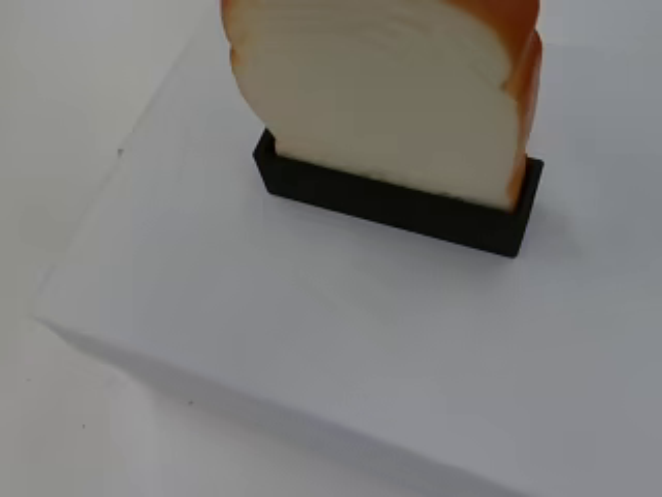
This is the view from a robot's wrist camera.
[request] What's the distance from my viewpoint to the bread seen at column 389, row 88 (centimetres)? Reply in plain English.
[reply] The camera sees the bread seen at column 389, row 88 at a depth of 21.7 centimetres.
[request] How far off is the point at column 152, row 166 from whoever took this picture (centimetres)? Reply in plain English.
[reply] From where the picture was taken, the point at column 152, row 166 is about 32.0 centimetres away.
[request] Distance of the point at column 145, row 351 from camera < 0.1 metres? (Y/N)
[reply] N.
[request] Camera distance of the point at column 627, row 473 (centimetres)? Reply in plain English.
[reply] The point at column 627, row 473 is at a depth of 23.2 centimetres.
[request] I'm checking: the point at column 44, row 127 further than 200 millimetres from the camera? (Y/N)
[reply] Y.
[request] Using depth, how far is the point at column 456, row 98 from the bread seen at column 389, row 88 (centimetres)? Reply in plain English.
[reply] The actual distance between the point at column 456, row 98 and the bread seen at column 389, row 88 is close to 2.3 centimetres.
